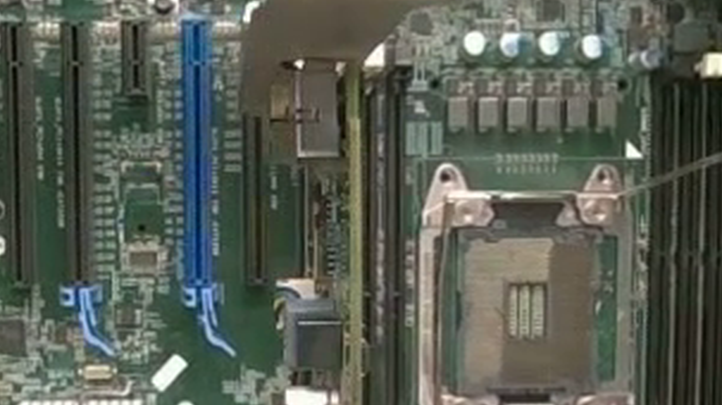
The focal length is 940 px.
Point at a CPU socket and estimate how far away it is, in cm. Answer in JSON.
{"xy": [527, 344], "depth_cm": 33.3}
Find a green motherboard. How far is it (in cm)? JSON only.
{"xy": [63, 320], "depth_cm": 32.9}
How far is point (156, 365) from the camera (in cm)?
33.0
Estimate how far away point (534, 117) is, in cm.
32.6
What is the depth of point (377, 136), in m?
0.327
